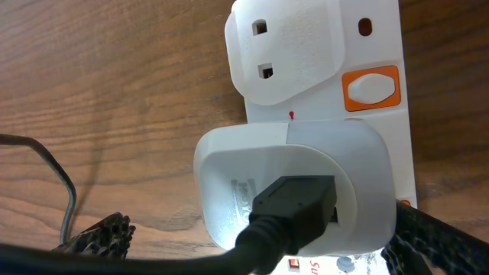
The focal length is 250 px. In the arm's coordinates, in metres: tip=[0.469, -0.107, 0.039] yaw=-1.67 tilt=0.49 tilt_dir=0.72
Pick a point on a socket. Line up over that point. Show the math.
Socket: pixel (379, 56)
Where the gripper would land: (241, 227)
Error right in the image ~ 0.047 m
Error up in the image ~ 0.065 m
Image right, in the arm's axes = (cos(yaw), sin(yaw)) = (cos(-1.67), sin(-1.67)) = (-0.099, -0.995)
Image up, in the arm's axes = (-sin(yaw), cos(yaw)) = (0.995, -0.099)
Move = error right * image right + error up * image up = 0.047 * (-0.099, -0.995) + 0.065 * (0.995, -0.099) = (0.060, -0.053) m
Target = tip + move = (0.469, -0.107) + (0.060, -0.053) = (0.529, -0.160) m
Distance to move = sqrt(0.060**2 + (-0.053)**2) = 0.080 m
Lined up before the move (within 0.02 m)? 0.080 >= 0.02, so no
